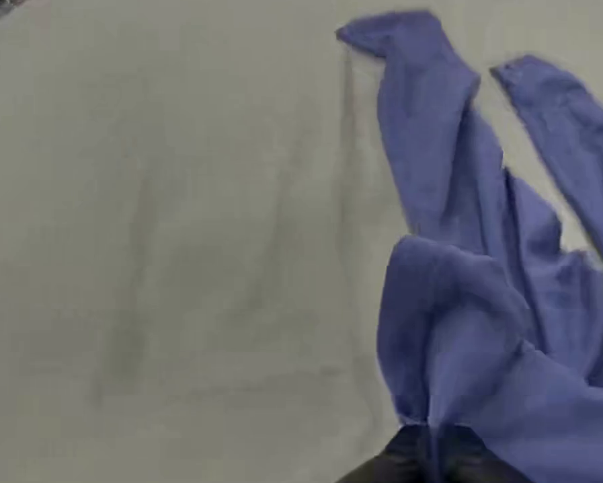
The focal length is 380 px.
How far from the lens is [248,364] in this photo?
24.0 cm

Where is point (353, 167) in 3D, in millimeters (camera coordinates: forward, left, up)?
(295, -39, 58)

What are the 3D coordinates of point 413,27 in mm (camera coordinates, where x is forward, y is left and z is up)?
(387, -110, 250)

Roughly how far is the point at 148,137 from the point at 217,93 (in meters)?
0.077

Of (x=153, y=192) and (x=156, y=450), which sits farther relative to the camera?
(x=153, y=192)

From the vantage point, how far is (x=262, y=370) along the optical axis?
23.7 centimetres

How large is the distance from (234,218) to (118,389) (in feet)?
0.482

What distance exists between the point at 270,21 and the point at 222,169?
0.785 feet

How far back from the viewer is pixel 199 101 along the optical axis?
0.359 meters

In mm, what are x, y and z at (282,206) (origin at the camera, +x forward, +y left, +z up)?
(280, 14, 25)

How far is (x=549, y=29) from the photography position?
1.248ft

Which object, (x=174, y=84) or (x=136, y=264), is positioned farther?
(x=174, y=84)

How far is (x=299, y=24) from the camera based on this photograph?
1.361ft

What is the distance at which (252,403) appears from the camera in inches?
9.02

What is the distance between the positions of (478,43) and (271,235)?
32.0cm

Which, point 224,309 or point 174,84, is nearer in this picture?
point 224,309

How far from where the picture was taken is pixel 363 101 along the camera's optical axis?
1.088ft

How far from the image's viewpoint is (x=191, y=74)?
390mm

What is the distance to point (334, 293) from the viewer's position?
25.4cm

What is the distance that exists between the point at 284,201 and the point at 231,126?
0.101 meters

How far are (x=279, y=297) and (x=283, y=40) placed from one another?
296 mm
